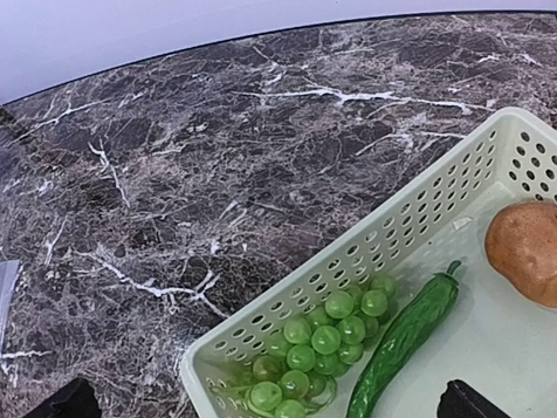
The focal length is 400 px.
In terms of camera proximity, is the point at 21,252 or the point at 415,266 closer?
the point at 415,266

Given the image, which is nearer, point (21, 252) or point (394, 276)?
point (394, 276)

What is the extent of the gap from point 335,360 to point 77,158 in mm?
454

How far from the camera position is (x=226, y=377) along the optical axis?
0.834 ft

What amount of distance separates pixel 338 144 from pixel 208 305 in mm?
196

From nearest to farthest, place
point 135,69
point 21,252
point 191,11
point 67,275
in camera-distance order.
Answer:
1. point 67,275
2. point 21,252
3. point 191,11
4. point 135,69

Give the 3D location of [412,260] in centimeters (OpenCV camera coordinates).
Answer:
(10.6, 4.1, 30.3)

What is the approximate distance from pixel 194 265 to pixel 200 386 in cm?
16.0

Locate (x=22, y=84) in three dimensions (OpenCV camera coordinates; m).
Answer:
(-0.557, -0.271, 0.724)

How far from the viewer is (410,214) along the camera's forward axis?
0.864 ft

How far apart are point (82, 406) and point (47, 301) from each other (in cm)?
39.0

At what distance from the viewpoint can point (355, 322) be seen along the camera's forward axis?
0.25 metres

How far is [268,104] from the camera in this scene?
17.66 inches

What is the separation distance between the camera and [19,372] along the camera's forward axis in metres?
0.36

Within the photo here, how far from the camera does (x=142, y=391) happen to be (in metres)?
0.32

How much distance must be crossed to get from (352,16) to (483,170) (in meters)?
0.33

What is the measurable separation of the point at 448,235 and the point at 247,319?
0.17 m

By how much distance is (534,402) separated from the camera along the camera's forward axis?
216 mm

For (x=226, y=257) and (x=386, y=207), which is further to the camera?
(x=226, y=257)

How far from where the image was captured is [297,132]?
41.3 centimetres

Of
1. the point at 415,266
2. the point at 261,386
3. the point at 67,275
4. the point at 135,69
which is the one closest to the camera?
the point at 261,386

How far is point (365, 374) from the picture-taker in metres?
0.25

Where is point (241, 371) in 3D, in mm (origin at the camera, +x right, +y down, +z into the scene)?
(-26, 115, 267)
